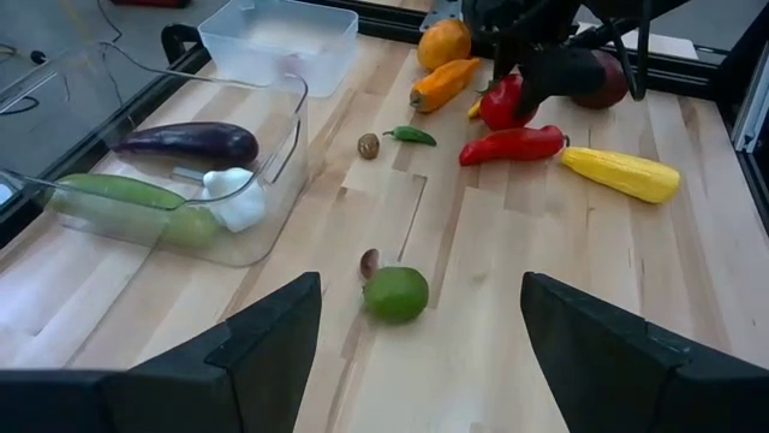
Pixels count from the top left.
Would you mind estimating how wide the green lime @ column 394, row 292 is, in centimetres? Looks like 5.3 centimetres.
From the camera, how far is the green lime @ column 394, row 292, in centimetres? It's roughly 30.8 centimetres from the lens.
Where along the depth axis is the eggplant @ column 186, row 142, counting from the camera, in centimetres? 41.0 centimetres or so.
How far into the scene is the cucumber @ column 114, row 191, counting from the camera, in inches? I'd estimate 13.8 inches.
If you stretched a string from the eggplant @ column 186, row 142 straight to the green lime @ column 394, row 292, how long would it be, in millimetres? I'd say 278 millimetres.
